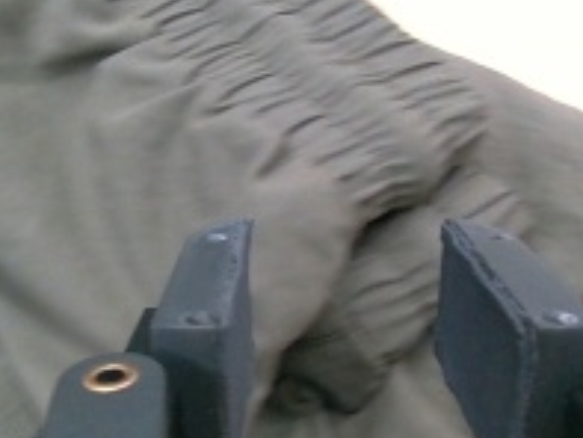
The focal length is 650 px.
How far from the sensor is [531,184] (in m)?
0.164

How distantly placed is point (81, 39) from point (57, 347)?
0.089 metres

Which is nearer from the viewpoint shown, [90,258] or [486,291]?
[486,291]

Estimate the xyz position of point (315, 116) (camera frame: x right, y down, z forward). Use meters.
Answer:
(0.006, -0.027, 0.173)

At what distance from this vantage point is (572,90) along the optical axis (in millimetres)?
219

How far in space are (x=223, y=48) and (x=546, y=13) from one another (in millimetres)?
132

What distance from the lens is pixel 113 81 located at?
7.18 inches

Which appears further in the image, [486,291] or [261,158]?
[261,158]

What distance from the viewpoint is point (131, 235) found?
166 mm

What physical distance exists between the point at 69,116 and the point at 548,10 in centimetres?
18.0

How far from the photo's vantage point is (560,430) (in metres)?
0.070

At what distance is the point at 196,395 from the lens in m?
0.069

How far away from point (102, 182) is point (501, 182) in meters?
0.105

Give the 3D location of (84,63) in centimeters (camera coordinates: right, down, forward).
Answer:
(-6.0, -4.5, 18.7)

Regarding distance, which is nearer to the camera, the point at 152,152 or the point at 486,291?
the point at 486,291

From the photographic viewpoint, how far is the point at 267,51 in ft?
0.611

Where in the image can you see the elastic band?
(306,69)

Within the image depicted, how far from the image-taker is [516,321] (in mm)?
74
